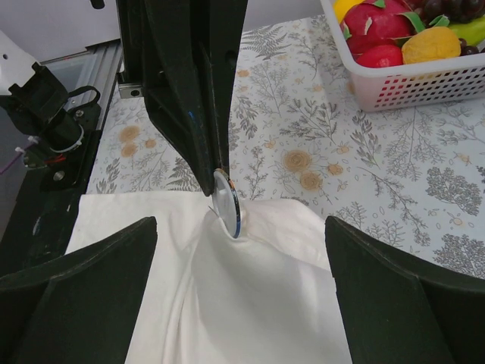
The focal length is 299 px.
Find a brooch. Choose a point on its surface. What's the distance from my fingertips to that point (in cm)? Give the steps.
Where the fingertips would meet: at (239, 223), depth ≈ 14.9 cm
Brooch: at (226, 205), depth ≈ 17.2 cm
Forward = object depth − fingertip depth = 17.2 − 14.9 = 2.3 cm
Right of the fingertips ≈ -0.8 cm
Down from the fingertips ≈ -0.7 cm
Total distance = √(forward² + right² + down²) = √(2.3² + (-0.8)² + (-0.7)²) = 2.5 cm
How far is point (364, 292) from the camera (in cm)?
10.0
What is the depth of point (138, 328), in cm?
34.2
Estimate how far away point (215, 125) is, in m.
0.176
